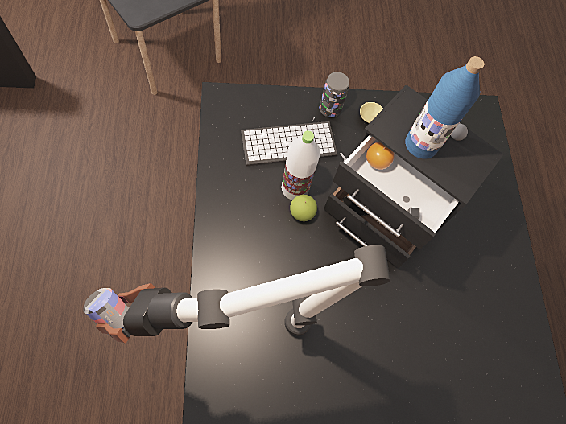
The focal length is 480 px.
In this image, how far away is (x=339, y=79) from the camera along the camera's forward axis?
1517 mm

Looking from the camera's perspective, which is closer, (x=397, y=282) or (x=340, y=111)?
(x=397, y=282)

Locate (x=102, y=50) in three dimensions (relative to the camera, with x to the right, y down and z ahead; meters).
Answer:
(-0.926, -0.831, 2.500)

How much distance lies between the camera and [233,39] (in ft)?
8.542

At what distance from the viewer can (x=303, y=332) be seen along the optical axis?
4.328ft

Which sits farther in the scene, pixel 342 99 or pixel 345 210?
pixel 342 99

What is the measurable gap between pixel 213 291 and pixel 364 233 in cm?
67.3

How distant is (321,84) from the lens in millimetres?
2536

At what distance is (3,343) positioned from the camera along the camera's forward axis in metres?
1.915

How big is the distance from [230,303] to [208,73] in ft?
6.185

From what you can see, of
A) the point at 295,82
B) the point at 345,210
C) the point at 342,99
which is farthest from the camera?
the point at 295,82

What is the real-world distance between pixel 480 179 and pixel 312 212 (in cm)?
47.7

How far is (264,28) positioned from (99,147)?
1.101m

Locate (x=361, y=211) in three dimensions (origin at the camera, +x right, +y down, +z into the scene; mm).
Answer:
(246, -2, 1492)

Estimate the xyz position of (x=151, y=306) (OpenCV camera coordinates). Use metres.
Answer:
(-0.249, 0.180, 0.919)

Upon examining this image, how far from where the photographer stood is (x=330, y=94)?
1.528 metres

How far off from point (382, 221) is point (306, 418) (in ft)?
1.830

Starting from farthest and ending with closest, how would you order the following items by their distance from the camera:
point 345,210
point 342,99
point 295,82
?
point 295,82
point 342,99
point 345,210

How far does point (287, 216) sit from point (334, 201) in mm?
165

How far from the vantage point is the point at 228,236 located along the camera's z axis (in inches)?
56.84

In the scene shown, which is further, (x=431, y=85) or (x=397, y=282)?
(x=431, y=85)

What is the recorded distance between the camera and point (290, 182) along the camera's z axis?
1.412 m

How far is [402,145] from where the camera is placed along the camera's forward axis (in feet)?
4.007
